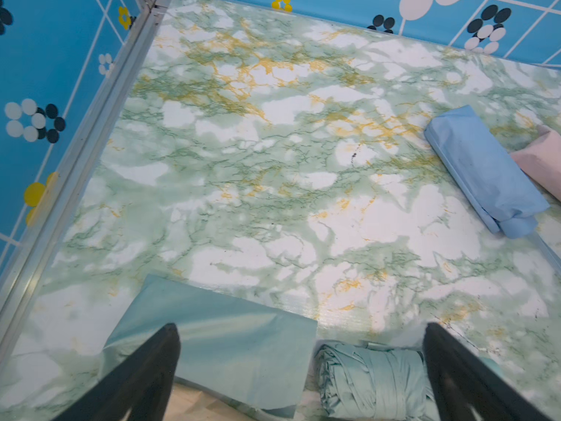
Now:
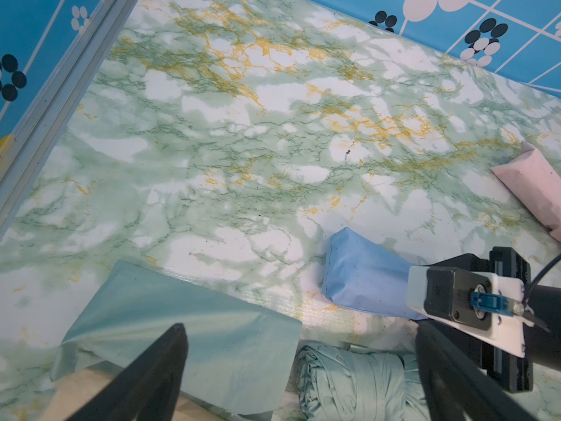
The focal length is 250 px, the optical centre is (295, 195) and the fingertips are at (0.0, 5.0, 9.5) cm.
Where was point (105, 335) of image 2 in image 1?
[139, 340]
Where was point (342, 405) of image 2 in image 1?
[361, 401]
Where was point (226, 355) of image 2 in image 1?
[246, 354]
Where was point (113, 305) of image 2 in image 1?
[145, 314]
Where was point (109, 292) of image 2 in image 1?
[141, 303]
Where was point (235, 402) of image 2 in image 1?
[258, 398]
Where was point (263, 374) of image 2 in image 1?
[282, 371]
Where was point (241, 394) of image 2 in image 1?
[262, 390]
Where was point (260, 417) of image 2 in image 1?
[282, 412]
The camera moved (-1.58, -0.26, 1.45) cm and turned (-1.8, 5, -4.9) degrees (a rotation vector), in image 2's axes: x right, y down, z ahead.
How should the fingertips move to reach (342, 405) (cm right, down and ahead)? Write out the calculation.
In image 1: (361, 401)
Lens distortion: small, but non-square pixels can throw off triangulation
Depth by eye: about 21.4 cm
Right of the camera: about 4.0 cm
Down from the camera: about 16.9 cm
From the fingertips = (right, down, depth) - fingertips = (4.0, 16.9, 21.4) - (0.0, 5.0, 9.5) = (4.0, 11.9, 11.9) cm
Between the fingers? no
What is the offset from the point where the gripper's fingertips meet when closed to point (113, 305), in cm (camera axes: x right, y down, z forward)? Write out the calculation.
In image 1: (145, 314)
Lens distortion: small
Corrected for the turn = (145, 314) rotated by (1.8, -5, 4.9) degrees = (106, 297)
Parallax in y = 297 - 305 = -8 px, too small to triangulate
Depth by eye: about 20.0 cm
Right of the camera: about -14.6 cm
Down from the camera: about 8.2 cm
From the fingertips = (right, down, depth) - fingertips = (-14.6, 8.2, 20.0) - (0.0, 5.0, 9.5) = (-14.6, 3.2, 10.5) cm
Between the fingers? no
